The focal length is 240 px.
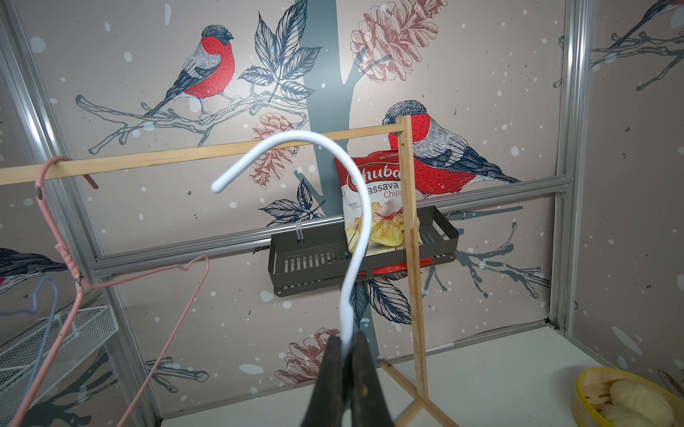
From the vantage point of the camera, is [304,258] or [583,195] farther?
[583,195]

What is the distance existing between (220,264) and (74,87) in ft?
1.484

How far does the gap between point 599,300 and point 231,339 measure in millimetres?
999

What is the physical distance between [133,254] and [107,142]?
0.237m

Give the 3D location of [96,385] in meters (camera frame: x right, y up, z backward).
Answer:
(-0.540, -0.366, -0.530)

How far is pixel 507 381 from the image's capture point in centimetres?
58.5

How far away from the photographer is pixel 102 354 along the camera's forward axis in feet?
1.826

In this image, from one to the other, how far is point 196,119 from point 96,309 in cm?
41.1

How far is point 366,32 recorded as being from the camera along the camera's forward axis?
55.2cm

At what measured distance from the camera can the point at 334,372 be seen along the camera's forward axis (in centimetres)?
7.2

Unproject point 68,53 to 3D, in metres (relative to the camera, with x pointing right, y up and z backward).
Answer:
(-0.542, 0.289, -0.476)

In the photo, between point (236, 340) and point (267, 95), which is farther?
point (236, 340)

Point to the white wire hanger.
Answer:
(333, 147)

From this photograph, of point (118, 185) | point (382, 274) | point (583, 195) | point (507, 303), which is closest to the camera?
point (382, 274)

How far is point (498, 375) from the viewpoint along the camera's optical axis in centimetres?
60.3

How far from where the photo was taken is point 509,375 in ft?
1.965

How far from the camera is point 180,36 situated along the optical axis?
19.86 inches

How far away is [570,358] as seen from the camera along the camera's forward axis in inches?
24.36
